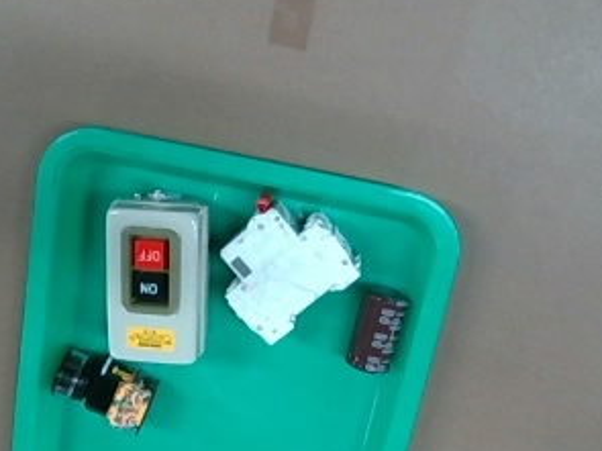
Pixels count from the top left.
camera depth of the spot at pixel [264, 241]: 18.9 inches
distance from camera to the spot at pixel [9, 203]: 20.4 inches
estimated 3D distance, the spot at pixel [35, 252] to the spot at pixel [380, 182]: 8.8 inches
camera range to the spot at pixel [305, 243]: 18.9 inches
the spot at pixel [9, 203] to the spot at pixel [176, 317] dist: 5.6 inches
measured depth of the spot at pixel [35, 252]: 19.7 inches
